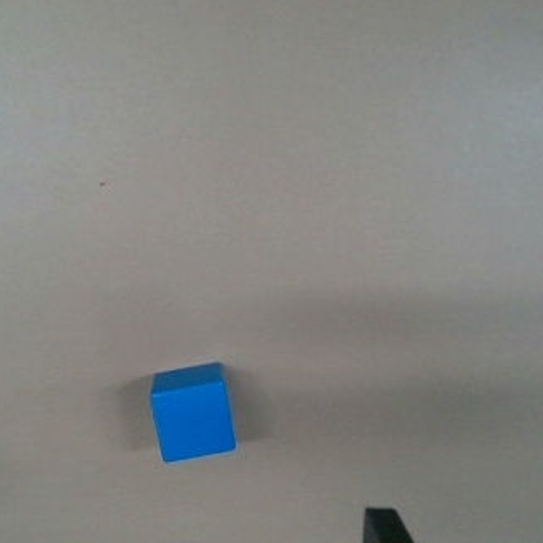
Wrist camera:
| distance, fingertips to the blue block near 191,404 | 26.0 centimeters. |
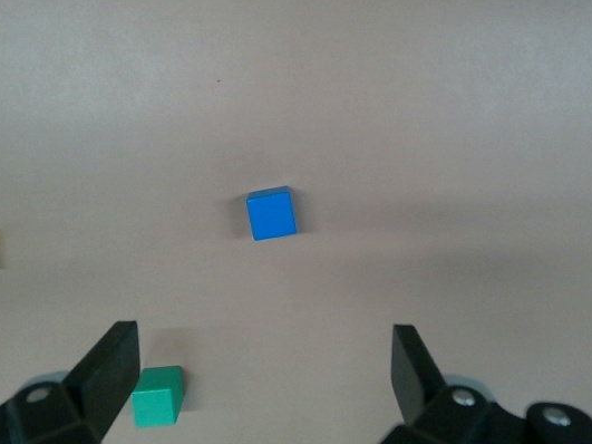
| distance, fingertips to the blue block near 271,215 | 33.0 centimeters. |
